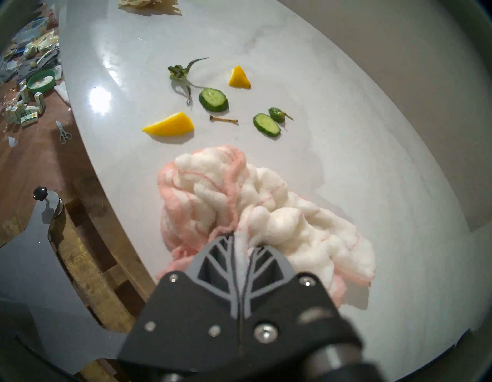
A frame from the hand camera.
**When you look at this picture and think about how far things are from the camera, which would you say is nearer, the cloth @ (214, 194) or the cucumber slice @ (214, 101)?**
the cloth

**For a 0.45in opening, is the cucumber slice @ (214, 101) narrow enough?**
no

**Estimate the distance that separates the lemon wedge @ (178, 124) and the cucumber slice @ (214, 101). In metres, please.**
0.049m

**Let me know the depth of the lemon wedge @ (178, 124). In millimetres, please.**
138mm

